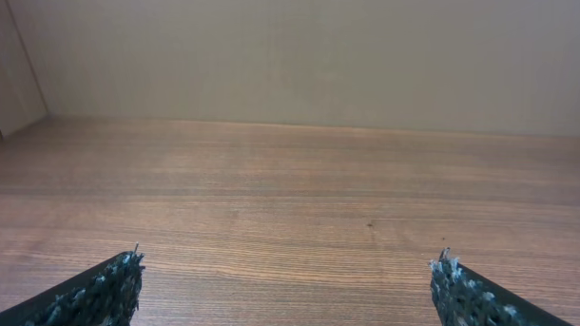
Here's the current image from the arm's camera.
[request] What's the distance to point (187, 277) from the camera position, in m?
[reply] Approximately 0.299 m
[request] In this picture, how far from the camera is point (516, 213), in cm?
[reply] Approximately 39.6 cm
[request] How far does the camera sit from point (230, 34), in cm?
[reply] Approximately 55.3 cm
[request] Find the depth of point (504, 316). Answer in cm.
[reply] Approximately 6.6 cm
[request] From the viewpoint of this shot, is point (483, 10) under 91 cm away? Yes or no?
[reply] Yes
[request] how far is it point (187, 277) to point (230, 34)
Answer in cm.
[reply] Approximately 42.6 cm
